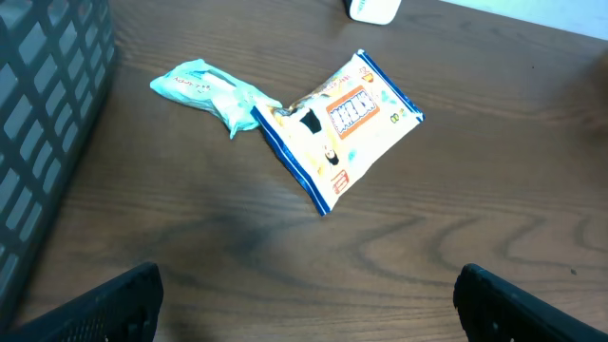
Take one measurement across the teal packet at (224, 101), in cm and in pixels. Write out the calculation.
True size ≈ 11.0 cm
Endpoints: (173, 70), (257, 121)
Apparent size = √((257 - 173)² + (121 - 70)²) = 98 px
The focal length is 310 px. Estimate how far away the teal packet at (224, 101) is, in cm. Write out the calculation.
Depth = focal length × true size / apparent size = 310 × 11.0 / 98 = 34.8 cm
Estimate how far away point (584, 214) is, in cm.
43.0
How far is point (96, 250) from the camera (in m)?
0.25
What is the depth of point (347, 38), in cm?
49.7
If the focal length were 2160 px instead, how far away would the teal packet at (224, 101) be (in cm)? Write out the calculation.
Depth = focal length × true size / apparent size = 2160 × 11.0 / 98 = 242.4 cm
